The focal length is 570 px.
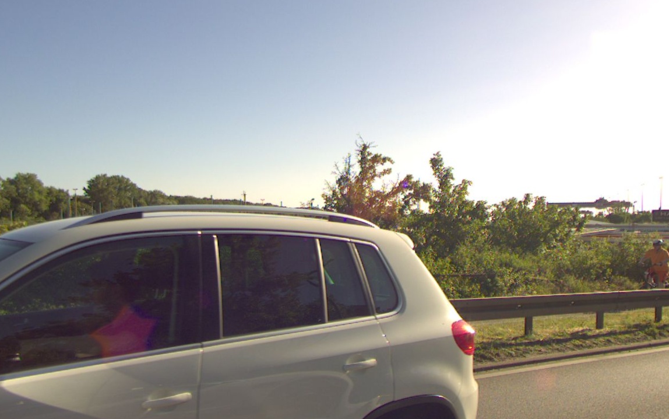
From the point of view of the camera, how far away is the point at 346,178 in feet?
55.5

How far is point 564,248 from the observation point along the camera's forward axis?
20365 millimetres

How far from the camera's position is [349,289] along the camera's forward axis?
275cm

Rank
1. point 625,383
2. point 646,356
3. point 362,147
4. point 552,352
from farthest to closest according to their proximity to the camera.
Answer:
1. point 362,147
2. point 646,356
3. point 625,383
4. point 552,352

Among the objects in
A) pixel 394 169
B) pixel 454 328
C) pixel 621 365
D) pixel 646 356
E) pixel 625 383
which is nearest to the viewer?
pixel 454 328

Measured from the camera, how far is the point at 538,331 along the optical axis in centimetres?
348

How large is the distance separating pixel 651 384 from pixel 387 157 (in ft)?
36.4

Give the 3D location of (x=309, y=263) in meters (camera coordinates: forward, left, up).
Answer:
(2.90, 0.13, -0.26)

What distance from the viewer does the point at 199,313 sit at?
2260 millimetres

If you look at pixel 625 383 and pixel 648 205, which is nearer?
pixel 625 383

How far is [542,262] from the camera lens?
1752cm

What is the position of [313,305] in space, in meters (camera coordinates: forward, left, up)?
(2.92, 0.11, -0.47)

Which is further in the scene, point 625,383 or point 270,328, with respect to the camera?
point 625,383

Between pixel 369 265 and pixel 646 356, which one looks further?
pixel 646 356

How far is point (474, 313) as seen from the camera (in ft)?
10.6

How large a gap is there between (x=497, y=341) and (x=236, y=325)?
1478mm

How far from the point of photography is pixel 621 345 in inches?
362

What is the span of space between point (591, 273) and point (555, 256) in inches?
60.6

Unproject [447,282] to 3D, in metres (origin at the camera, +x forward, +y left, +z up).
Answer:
(3.18, -0.61, -0.38)

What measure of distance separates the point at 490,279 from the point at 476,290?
16cm

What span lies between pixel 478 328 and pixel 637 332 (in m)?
8.17

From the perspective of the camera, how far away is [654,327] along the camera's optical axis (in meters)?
10.4

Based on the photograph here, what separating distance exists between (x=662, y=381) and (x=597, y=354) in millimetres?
1514
